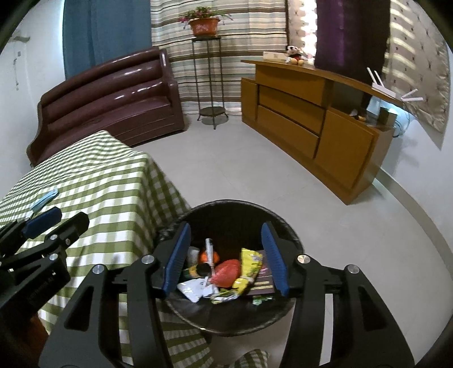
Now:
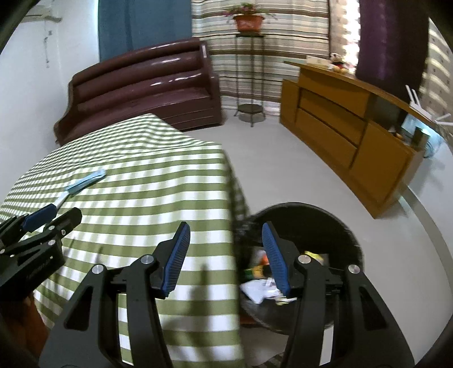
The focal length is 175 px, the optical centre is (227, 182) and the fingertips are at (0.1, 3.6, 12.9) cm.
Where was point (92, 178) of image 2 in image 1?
[48, 196]
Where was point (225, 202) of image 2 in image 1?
[134, 206]
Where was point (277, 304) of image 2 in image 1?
[212, 303]
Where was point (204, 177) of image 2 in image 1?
[124, 185]
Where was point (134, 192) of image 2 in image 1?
[75, 205]
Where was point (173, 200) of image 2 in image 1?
[98, 208]
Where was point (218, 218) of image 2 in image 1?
[125, 220]
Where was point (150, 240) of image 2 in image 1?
[80, 242]
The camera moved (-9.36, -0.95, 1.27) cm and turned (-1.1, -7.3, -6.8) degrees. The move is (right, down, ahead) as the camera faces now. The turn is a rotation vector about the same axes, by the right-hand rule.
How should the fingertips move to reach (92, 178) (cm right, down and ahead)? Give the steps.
Same point in image 1: (48, 196)
Lens distortion: too large to triangulate
Depth ≈ 23.8 cm
Right of the camera ≈ -23.7 cm
Down from the camera ≈ -0.8 cm
Offset = (right, down, depth) - fingertips = (-23.7, -0.8, 23.8) - (0.1, 3.6, 12.9) = (-23.8, -4.4, 10.9) cm
Between the fingers? no
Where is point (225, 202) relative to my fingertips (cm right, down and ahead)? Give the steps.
Same point in image 1: (134, 206)
Lens distortion: too large to triangulate
Depth ≈ 20.4 cm
Right of the camera = (x - centre x) * depth / focal length = (225 - 227) * 20.4 / 175 = -0.2 cm
Down from the camera = (y - centre y) * depth / focal length = (202 - 182) * 20.4 / 175 = 2.3 cm
Offset = (right, down, depth) - fingertips = (-0.2, 2.3, 20.4) - (0.1, 3.6, 12.9) = (-0.3, -1.3, 7.5) cm
Between the fingers? no
